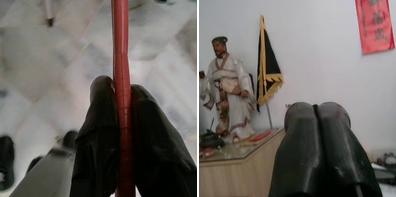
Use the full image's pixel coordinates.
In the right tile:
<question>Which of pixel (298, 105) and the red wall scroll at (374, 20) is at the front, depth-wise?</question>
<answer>Looking at pixel (298, 105) and the red wall scroll at (374, 20), what sits nearer the lens is pixel (298, 105).</answer>
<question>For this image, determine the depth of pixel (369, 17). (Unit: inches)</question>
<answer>The distance from the camera to pixel (369, 17) is 43.3 in.</answer>
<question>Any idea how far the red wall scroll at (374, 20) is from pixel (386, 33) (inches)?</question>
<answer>The actual distance between the red wall scroll at (374, 20) and pixel (386, 33) is close to 4.3 in.</answer>
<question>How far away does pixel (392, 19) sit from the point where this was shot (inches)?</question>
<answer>The distance from the camera to pixel (392, 19) is 41.9 in.</answer>
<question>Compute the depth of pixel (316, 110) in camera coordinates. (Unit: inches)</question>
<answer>The camera depth at pixel (316, 110) is 3.4 in.</answer>
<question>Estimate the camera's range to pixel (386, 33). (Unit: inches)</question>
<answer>Measured from the camera, pixel (386, 33) is 42.4 in away.</answer>
